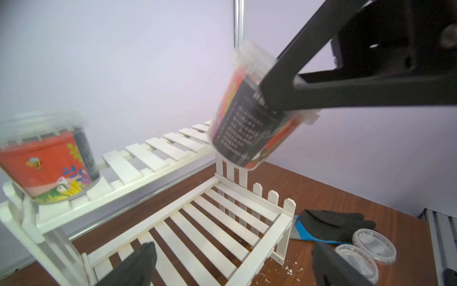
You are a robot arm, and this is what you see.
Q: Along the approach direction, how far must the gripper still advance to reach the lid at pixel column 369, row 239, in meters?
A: 0.168 m
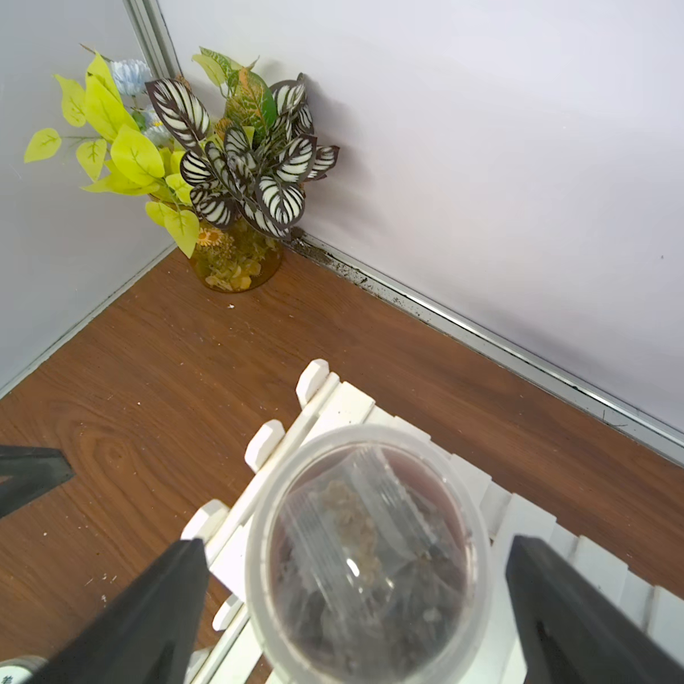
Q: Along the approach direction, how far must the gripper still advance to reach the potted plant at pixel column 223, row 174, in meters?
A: 0.339 m
